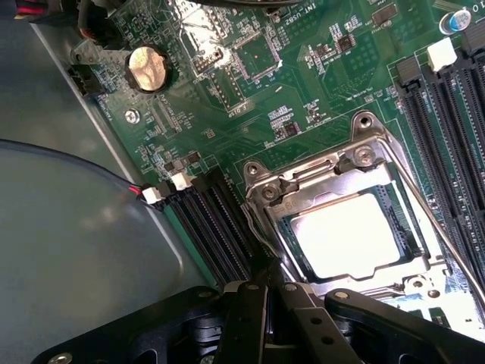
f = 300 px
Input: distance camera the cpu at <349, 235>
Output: Estimated at 14.2 cm.
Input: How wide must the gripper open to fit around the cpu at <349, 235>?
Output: My estimate is 4.3 cm.
